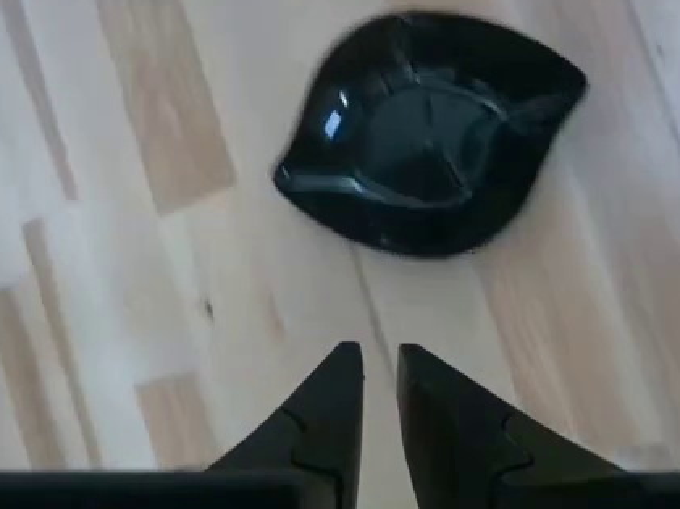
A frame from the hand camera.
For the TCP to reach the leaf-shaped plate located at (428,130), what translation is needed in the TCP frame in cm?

Right: 2.4 centimetres, then up: 3.8 centimetres, then forward: 9.6 centimetres

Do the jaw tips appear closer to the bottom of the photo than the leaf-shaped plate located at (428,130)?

Yes

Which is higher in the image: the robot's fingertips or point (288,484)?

The robot's fingertips

